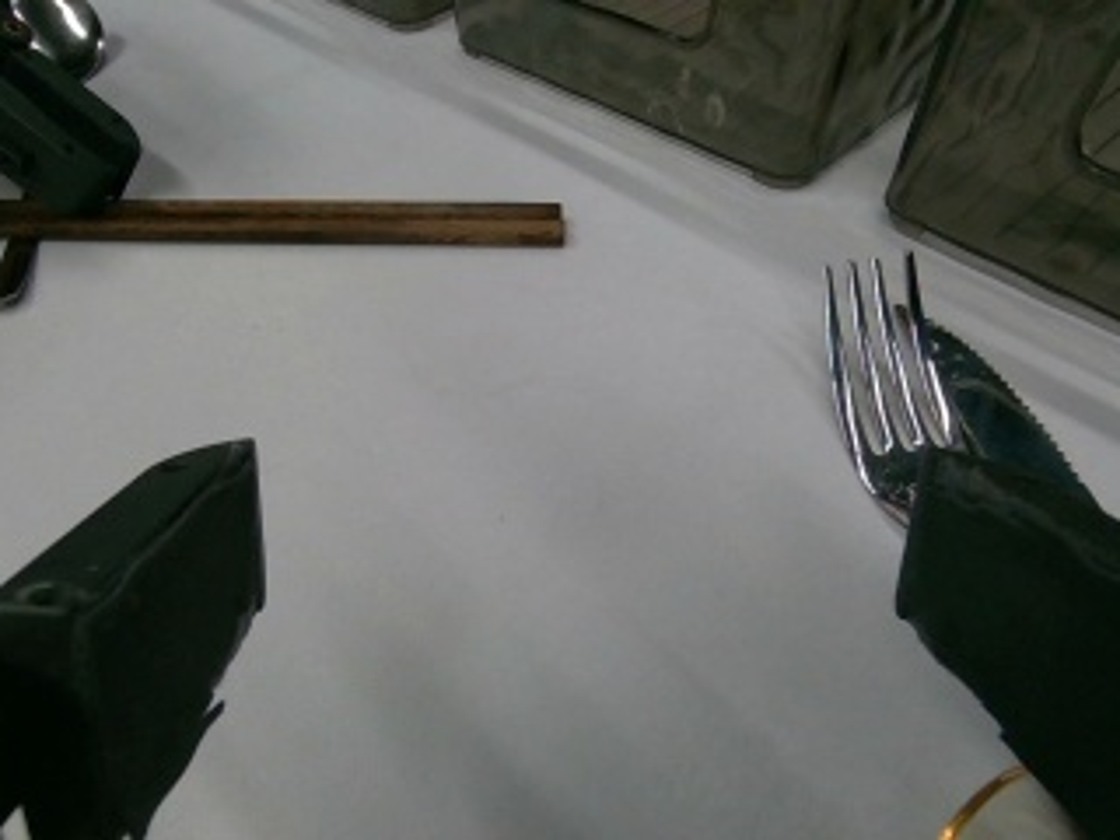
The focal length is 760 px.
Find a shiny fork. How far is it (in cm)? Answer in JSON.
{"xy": [894, 407], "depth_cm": 16.1}
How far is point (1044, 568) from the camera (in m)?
0.070
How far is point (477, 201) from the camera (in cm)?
22.2
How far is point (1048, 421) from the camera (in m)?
0.156
